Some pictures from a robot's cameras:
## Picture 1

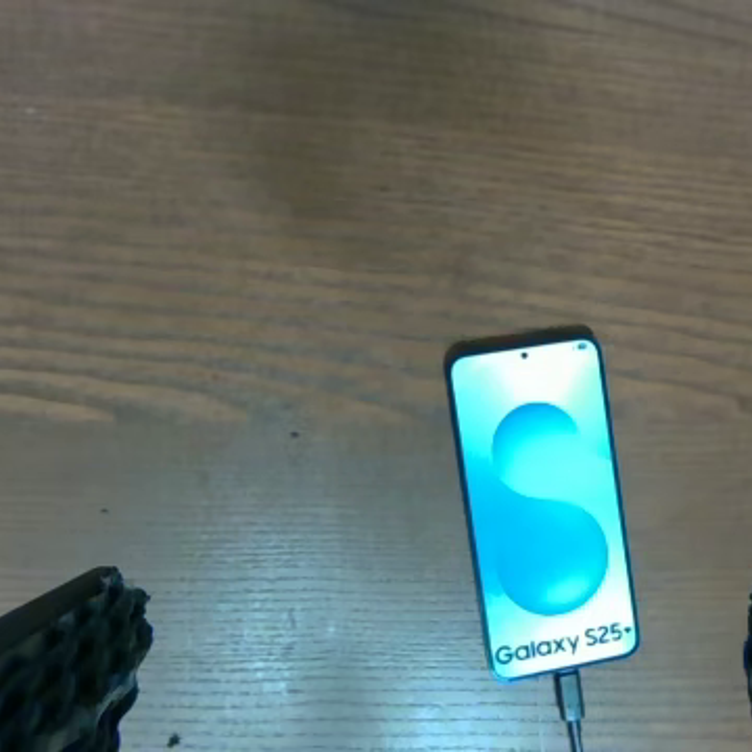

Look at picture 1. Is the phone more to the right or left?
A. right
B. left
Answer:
A
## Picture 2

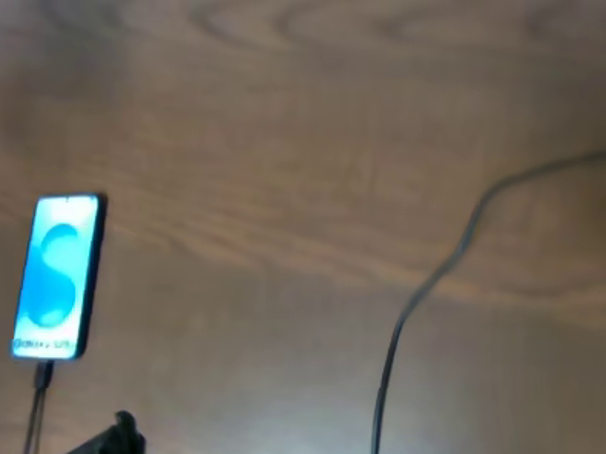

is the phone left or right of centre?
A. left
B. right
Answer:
A
